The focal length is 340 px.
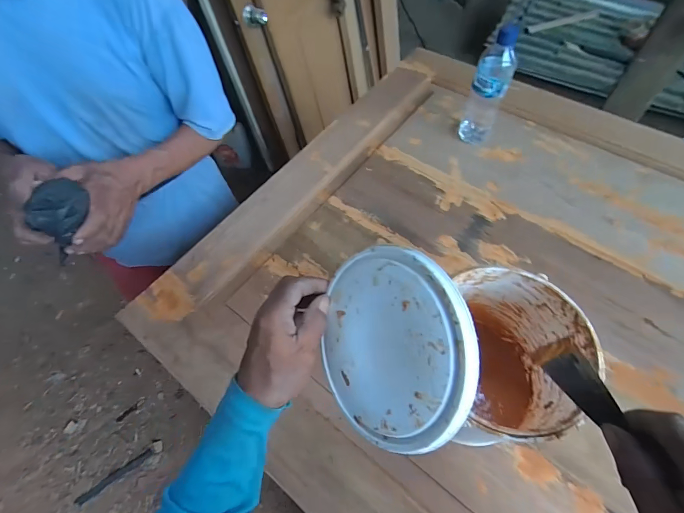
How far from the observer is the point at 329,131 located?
82.5 cm

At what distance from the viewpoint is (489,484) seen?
1.504ft

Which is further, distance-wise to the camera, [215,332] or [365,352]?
[215,332]

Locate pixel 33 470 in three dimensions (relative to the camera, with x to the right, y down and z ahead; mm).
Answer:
(-1132, 786, 1264)

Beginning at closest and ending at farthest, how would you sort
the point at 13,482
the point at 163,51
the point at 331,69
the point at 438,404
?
the point at 438,404, the point at 163,51, the point at 13,482, the point at 331,69

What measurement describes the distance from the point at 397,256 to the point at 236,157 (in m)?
1.869

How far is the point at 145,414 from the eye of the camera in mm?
1356

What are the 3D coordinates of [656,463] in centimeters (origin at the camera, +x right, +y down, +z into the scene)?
(21.7, 14.3, 23.8)

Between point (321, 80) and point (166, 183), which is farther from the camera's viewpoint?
point (321, 80)

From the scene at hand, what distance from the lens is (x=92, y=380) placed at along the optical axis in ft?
4.598

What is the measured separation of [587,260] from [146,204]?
2.767 feet

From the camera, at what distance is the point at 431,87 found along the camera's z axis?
87.6cm

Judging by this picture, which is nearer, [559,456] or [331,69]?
[559,456]

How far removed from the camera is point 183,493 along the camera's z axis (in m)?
0.298

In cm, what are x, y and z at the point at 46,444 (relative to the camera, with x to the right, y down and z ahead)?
(-112.5, 71.6, 131.2)

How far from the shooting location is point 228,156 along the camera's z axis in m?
1.962

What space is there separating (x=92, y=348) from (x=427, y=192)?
1551 mm

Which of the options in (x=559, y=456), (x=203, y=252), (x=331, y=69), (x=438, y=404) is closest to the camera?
(x=438, y=404)

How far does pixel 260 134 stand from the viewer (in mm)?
1802

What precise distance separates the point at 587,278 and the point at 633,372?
0.157 meters

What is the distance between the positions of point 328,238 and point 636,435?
0.516m

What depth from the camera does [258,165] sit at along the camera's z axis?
195.1 cm

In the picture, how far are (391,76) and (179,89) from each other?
0.556 metres
